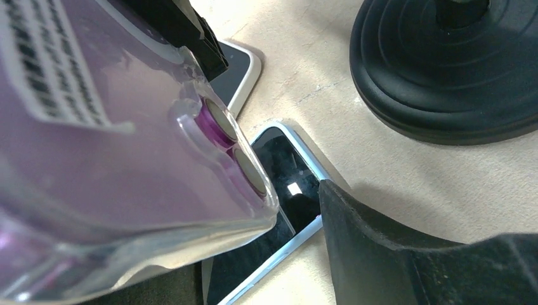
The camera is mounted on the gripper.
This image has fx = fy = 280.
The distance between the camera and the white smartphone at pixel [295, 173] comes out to 16.9 centimetres.
